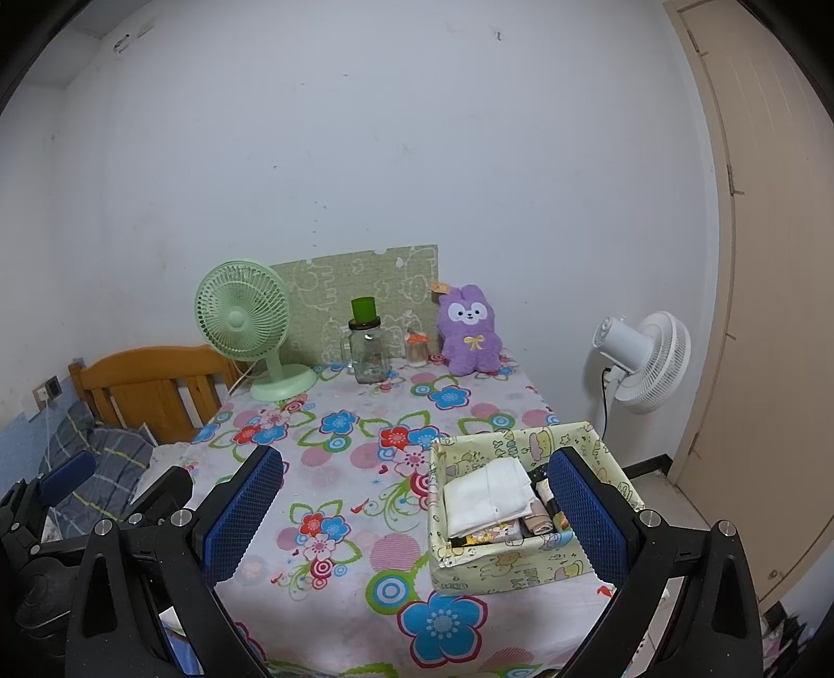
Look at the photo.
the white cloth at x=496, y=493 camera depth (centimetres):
29
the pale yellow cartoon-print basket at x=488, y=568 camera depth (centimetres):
22
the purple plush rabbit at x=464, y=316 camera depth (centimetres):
72
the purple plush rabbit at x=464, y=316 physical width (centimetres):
12
